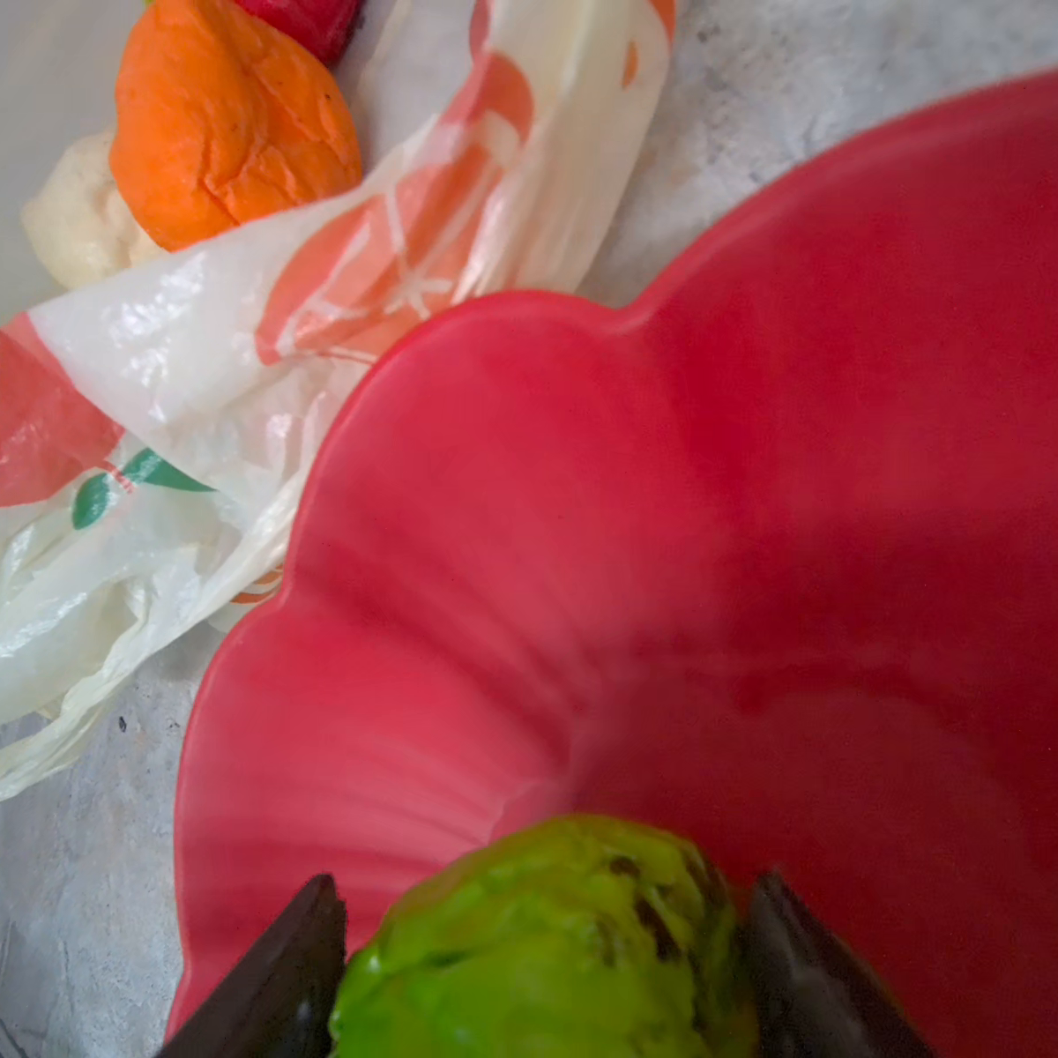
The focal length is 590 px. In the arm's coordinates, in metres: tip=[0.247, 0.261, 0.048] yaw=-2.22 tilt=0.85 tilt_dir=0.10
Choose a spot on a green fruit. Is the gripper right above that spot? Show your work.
Green fruit: at (552, 945)
Spot straight below the gripper: (551, 896)
Error right in the picture ≈ 0.017 m
Error up in the picture ≈ 0.005 m (as if seen from straight overhead; perspective puts the point's pixel below the landing spot)
Picture right, in the arm's axes = (cos(yaw), sin(yaw)) = (cos(-2.22), sin(-2.22)) = (-0.605, -0.797)
Picture up, in the arm's axes = (-sin(yaw), cos(yaw)) = (0.797, -0.605)
Move = error right × picture right + error up × picture up = 0.017 × (-0.605, -0.797) + 0.005 × (0.797, -0.605) = (-0.006, -0.017) m
New position = tip + move = (0.247, 0.261) + (-0.006, -0.017) = (0.241, 0.244) m
Length of the move = √((-0.006)² + (-0.017)²) = 0.018 m
Lined up (within 0.02 m)? 0.018 < 0.02, so yes
